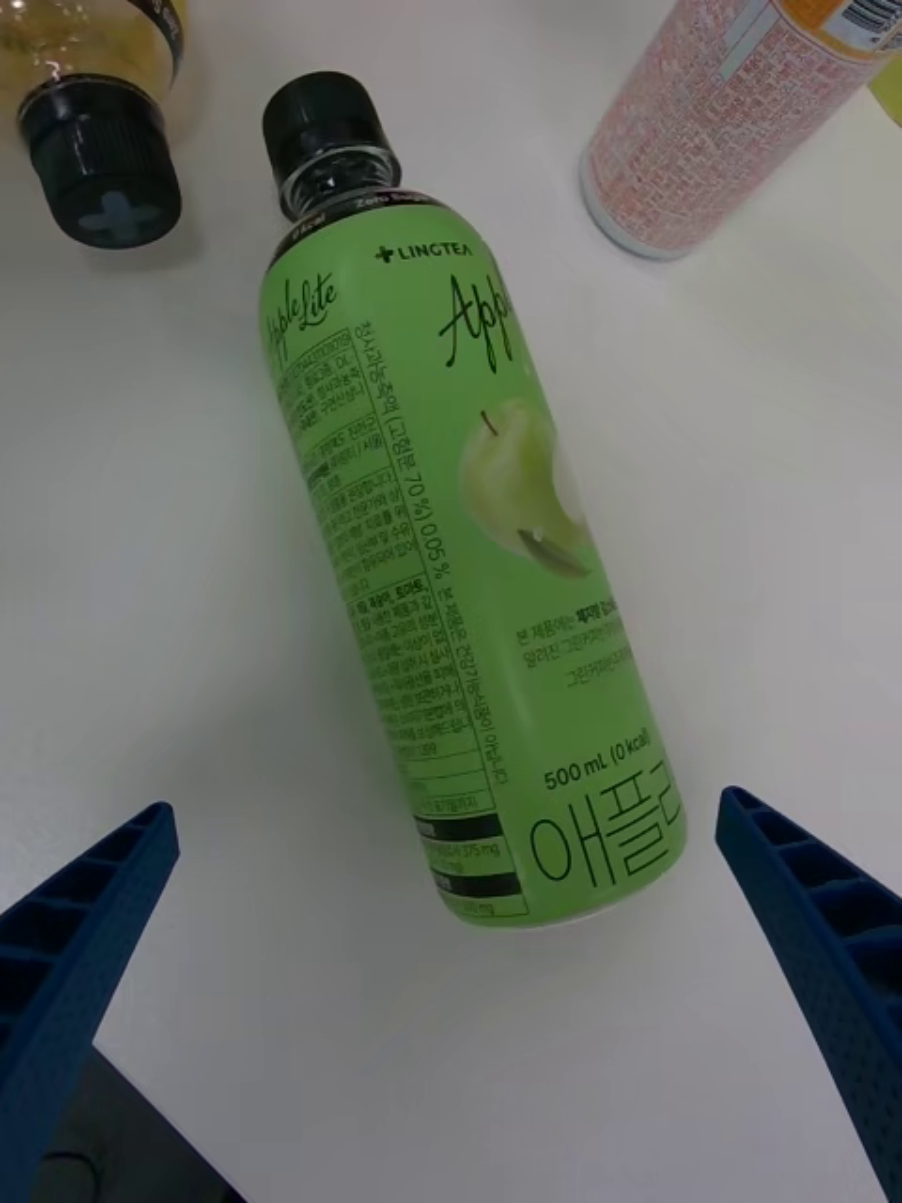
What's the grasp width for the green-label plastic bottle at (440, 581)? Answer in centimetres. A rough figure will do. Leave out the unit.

6

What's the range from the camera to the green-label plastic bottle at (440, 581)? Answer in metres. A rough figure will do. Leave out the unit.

0.16

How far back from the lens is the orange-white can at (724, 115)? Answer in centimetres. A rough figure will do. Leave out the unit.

20

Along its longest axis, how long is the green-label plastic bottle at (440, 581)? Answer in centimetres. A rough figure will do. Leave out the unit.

20

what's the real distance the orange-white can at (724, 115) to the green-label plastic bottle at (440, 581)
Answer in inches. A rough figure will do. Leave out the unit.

6

